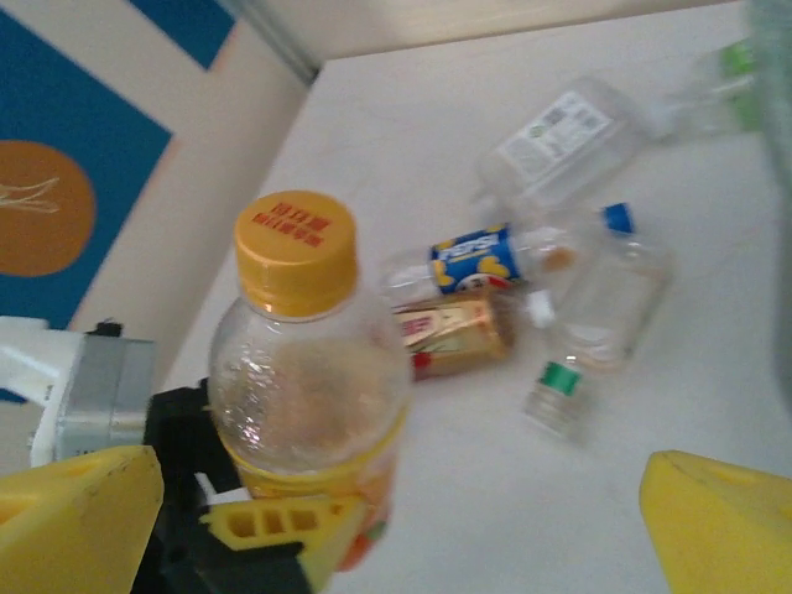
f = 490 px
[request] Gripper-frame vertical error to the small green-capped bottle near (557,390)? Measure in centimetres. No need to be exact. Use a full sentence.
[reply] In the tool frame, the vertical correction needed to align with the small green-capped bottle near (557,390) is 15 centimetres down.
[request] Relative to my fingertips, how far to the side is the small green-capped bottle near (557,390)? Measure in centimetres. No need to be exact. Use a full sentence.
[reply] To be in line with the small green-capped bottle near (557,390), the fingertips should slide 12 centimetres right.
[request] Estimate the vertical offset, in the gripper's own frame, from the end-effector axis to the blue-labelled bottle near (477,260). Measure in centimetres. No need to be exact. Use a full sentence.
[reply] The TCP, moving up or down in the gripper's own frame to center on the blue-labelled bottle near (477,260), needs to go 9 centimetres down.
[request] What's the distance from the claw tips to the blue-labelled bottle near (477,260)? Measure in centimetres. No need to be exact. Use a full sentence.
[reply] From the fingertips, the distance to the blue-labelled bottle near (477,260) comes to 35 centimetres.
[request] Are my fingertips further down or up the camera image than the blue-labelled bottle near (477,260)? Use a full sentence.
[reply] The fingertips are further down in the camera image.
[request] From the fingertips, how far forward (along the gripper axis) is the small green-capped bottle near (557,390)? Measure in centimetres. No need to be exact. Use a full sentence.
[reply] The small green-capped bottle near (557,390) lies ahead of the gripper tips, along the gripper axis, by 22 centimetres.
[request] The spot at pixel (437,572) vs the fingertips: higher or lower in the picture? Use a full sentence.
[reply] The spot at pixel (437,572) is lower in the picture.
